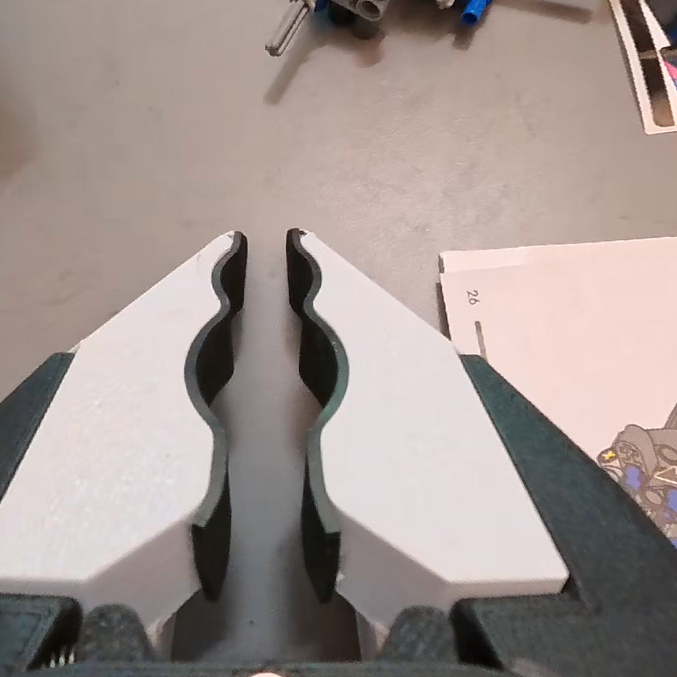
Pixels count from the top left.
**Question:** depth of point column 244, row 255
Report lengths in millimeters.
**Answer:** Roughly 139 mm

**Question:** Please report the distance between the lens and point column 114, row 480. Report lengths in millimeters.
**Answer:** Roughly 73 mm

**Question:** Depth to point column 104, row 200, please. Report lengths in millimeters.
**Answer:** Roughly 157 mm

